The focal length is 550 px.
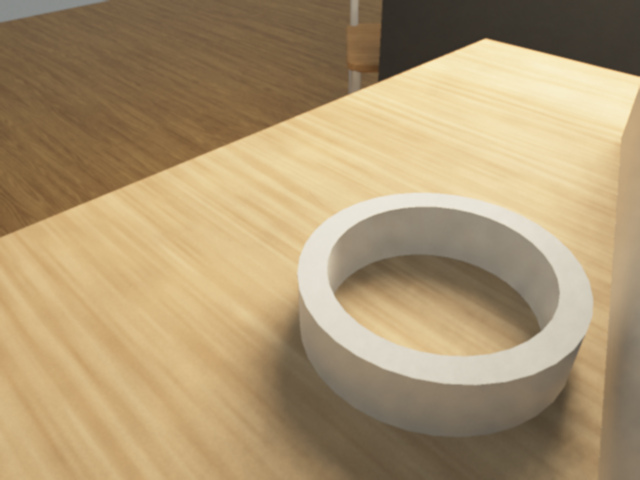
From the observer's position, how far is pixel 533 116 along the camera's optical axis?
33.6 cm

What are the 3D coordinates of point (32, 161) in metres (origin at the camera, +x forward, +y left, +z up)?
(2.165, 1.126, 0.308)

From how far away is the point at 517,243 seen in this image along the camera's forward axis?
0.668 feet

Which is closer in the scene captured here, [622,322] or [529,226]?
[622,322]

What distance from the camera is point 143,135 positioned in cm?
233.5

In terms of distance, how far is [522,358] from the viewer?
0.154 meters

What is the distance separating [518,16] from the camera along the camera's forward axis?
1.136 meters

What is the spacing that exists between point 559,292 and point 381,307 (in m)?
0.061

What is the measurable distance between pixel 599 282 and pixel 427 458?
0.108 meters

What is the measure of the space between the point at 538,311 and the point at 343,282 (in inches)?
2.84

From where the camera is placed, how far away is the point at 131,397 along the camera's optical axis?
0.174m

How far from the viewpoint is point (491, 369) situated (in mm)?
151

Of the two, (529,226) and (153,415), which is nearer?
(153,415)

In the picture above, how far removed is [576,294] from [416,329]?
0.054 metres

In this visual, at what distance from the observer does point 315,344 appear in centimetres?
17.4

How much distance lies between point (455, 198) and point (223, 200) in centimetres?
11.0

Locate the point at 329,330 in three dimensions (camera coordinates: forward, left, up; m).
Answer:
(0.164, -0.003, -0.027)

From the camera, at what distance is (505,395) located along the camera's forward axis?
0.499 ft

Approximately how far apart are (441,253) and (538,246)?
43 millimetres

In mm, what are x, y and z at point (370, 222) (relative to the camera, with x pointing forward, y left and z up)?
(213, -19, 7)

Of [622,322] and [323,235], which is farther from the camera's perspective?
[323,235]
